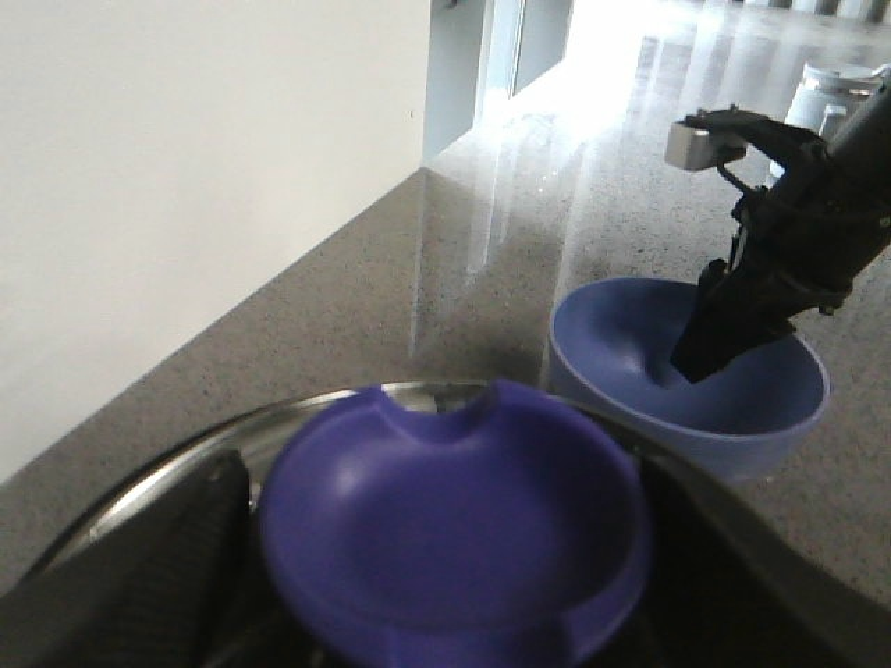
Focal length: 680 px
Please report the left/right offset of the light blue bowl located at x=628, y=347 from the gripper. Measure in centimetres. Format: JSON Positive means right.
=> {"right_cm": 12.5}
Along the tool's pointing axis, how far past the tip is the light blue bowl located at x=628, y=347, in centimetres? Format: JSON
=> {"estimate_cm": 31.6}
